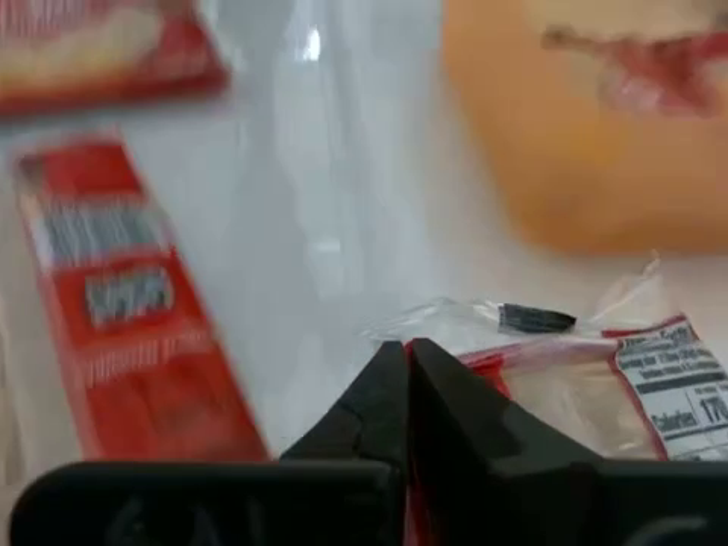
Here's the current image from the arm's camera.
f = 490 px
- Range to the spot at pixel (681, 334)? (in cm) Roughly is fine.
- 14 centimeters, roughly.
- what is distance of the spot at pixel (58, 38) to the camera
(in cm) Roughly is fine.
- 23 centimeters or so.
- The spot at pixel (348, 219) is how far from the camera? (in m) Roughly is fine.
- About 0.20 meters from the camera.
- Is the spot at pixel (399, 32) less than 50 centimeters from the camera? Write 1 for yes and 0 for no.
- 1
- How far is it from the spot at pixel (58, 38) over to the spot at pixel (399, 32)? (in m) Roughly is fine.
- Approximately 0.19 meters.
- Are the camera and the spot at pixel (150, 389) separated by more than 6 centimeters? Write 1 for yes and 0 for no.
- 1
